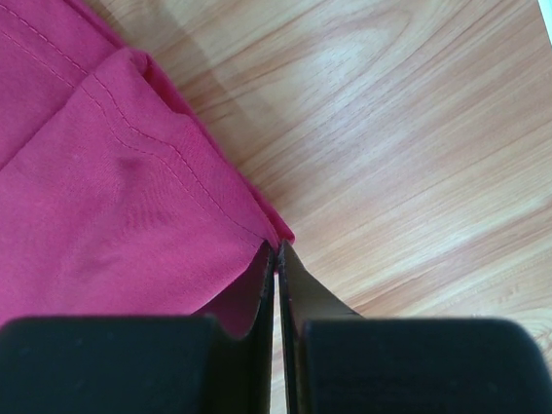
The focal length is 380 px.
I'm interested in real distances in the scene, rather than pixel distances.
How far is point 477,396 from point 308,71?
0.398ft

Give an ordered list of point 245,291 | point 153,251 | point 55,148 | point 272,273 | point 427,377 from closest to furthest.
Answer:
point 427,377, point 245,291, point 272,273, point 55,148, point 153,251

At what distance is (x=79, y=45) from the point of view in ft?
0.405

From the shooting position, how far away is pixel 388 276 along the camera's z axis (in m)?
0.183

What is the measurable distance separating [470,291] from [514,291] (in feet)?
0.080

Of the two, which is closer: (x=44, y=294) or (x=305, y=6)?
(x=305, y=6)

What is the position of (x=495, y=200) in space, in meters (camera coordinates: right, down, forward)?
(0.097, -0.003, 0.165)

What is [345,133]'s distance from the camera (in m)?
0.146

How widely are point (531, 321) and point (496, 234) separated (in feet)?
0.231

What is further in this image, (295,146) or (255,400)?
(295,146)

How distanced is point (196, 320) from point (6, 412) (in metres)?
0.016

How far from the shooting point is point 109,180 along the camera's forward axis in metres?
0.146

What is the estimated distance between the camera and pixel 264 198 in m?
0.158

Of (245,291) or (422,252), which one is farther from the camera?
(422,252)

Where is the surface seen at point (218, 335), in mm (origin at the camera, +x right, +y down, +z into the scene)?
(-5, 12, 35)

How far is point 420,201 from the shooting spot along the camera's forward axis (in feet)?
0.534

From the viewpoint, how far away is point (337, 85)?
0.136 meters

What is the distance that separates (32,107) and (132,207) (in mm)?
50

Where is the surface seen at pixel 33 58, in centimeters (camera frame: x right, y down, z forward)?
(-8.1, -5.0, 12.5)

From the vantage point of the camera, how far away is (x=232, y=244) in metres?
0.162

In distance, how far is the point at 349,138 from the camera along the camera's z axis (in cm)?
14.7

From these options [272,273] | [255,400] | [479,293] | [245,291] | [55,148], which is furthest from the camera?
[479,293]

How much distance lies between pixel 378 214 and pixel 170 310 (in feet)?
0.349
